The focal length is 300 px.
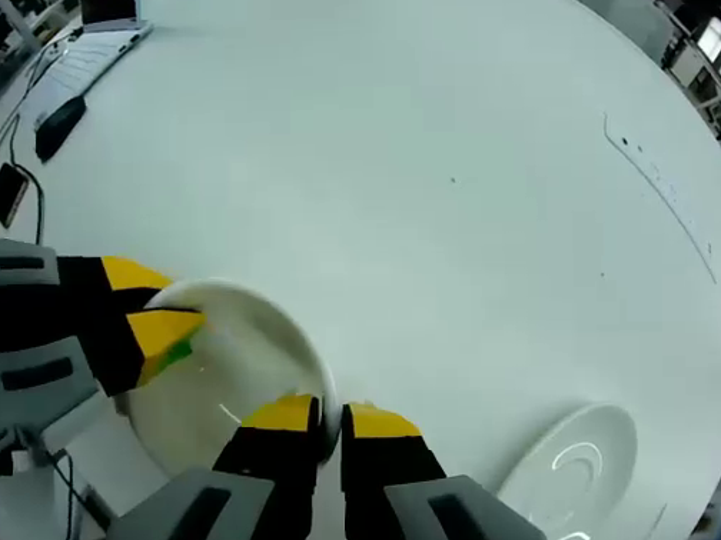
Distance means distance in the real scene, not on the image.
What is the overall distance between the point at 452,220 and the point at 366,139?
86 millimetres

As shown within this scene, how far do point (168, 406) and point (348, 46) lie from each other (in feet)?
1.08

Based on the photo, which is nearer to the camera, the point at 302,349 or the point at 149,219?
the point at 302,349

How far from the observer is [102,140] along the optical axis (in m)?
0.21

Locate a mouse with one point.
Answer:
[57,129]

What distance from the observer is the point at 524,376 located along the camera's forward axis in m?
0.17

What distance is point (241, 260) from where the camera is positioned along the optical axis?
18.5 centimetres

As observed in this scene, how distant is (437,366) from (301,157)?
168 millimetres

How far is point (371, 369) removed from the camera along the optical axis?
170 millimetres

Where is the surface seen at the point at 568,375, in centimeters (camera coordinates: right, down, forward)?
(15.0, 7.5, 16.9)

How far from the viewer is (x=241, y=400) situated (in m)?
0.13

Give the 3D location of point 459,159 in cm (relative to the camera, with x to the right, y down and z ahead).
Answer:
(7.6, -8.1, 20.7)

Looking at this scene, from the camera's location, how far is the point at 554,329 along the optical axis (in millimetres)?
177

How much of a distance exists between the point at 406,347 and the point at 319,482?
100mm

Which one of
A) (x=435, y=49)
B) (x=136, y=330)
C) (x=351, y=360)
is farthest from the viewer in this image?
(x=435, y=49)

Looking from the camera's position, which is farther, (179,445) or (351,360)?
(351,360)

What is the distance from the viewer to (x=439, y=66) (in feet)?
0.77

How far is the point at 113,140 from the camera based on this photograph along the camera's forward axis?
0.701 ft
